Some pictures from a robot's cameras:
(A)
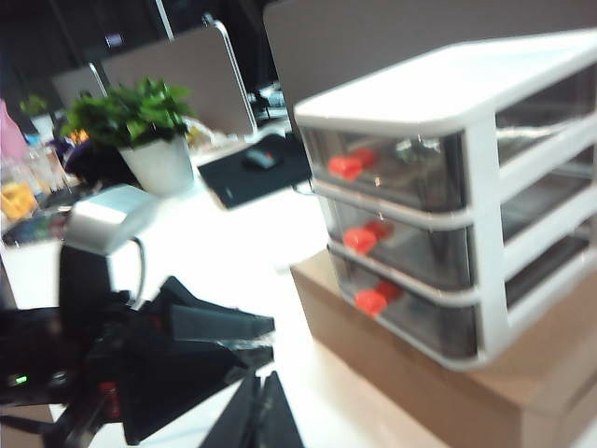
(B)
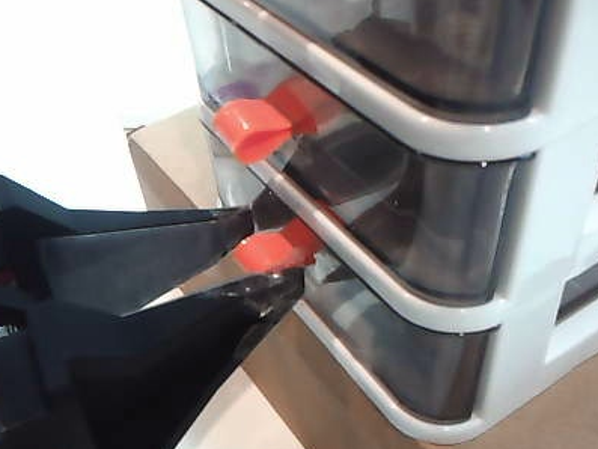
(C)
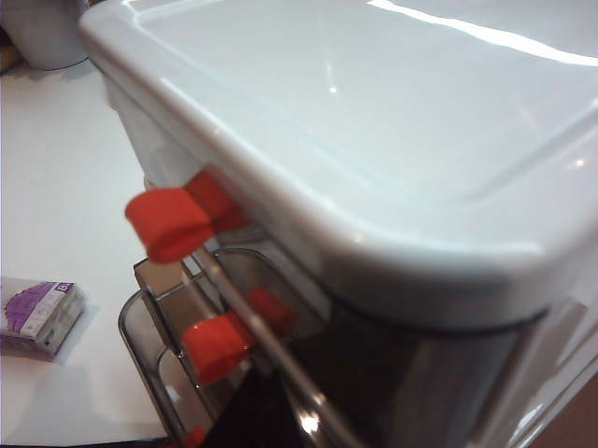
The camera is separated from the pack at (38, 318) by 0.311 meters.
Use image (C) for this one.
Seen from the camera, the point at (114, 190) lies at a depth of 0.486 meters.
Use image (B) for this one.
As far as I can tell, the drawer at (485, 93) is 0.126 meters from the camera.
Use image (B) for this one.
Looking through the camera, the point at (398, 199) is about 0.155 meters away.
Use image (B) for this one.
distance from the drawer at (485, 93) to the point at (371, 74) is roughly 0.026 meters
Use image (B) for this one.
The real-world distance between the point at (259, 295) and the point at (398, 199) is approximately 0.059 meters.
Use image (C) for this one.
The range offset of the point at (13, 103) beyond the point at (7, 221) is 0.234 meters.
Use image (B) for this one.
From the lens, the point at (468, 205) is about 0.140 meters away.
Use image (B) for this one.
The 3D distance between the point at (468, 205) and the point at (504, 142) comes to 0.018 meters.
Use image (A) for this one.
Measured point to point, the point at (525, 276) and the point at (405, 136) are 0.140 meters apart.
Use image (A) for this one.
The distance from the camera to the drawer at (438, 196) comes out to 0.217 meters.
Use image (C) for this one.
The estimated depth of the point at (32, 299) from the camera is 0.323 meters.
